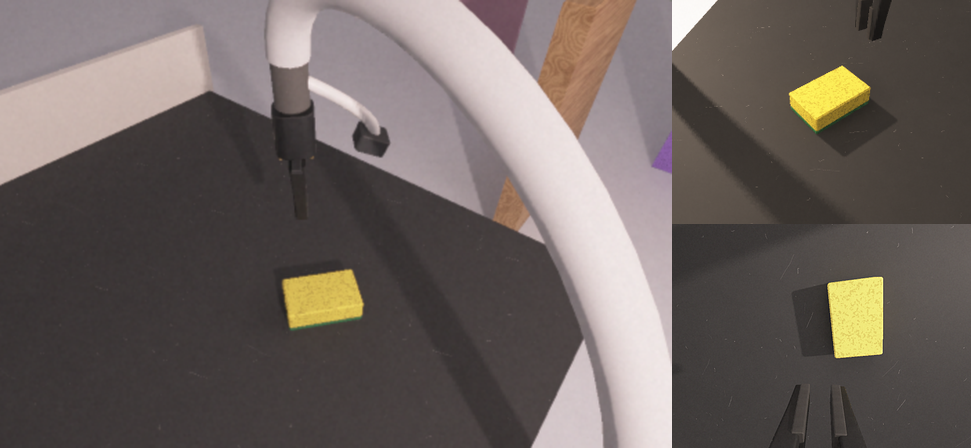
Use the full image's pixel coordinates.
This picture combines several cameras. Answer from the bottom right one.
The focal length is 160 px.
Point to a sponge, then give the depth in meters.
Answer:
[857,316], 0.219 meters

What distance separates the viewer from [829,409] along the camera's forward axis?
319mm

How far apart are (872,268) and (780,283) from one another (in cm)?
13.4

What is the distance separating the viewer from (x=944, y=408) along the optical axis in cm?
30.7

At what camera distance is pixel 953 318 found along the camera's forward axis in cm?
25.0

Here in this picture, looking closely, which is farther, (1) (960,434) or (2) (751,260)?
(1) (960,434)

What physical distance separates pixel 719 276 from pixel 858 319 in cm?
21.4

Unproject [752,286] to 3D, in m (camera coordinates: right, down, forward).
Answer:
(-0.103, -0.074, 0.245)

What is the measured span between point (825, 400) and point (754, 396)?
0.455ft

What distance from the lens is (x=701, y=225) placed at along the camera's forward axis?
0.220m

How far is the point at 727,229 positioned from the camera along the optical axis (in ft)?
0.722

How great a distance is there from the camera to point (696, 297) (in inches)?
9.99

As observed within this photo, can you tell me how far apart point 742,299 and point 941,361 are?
33.7 centimetres

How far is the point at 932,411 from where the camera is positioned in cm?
31.1

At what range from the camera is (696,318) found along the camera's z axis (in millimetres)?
265

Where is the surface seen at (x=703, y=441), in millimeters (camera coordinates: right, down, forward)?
(-265, 237, 364)

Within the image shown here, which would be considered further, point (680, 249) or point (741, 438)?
point (741, 438)

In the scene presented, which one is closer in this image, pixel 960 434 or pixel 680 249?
pixel 680 249
